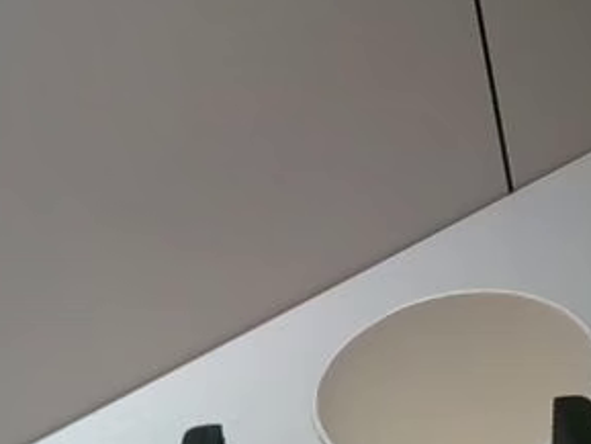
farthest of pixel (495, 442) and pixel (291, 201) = pixel (291, 201)
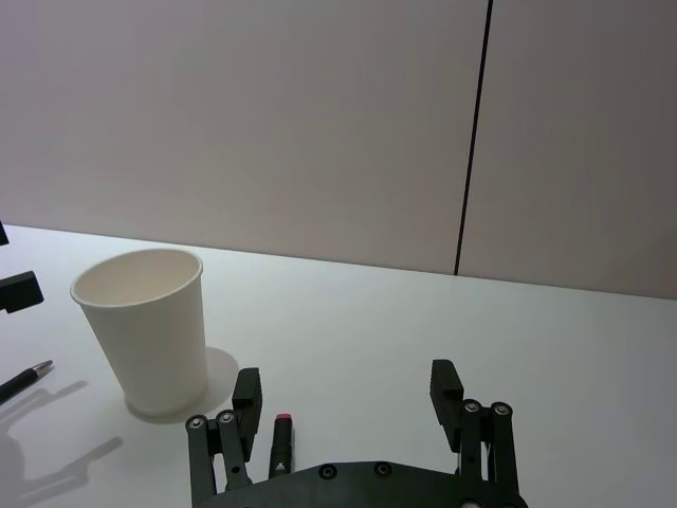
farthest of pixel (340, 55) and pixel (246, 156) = pixel (246, 156)
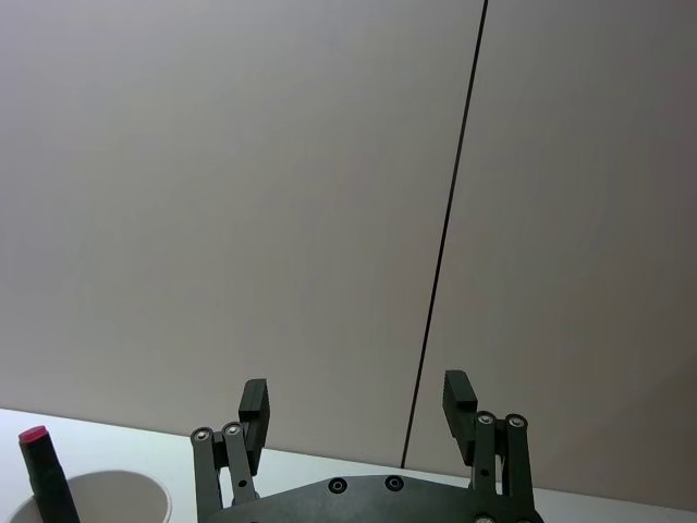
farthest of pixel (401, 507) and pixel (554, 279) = pixel (554, 279)
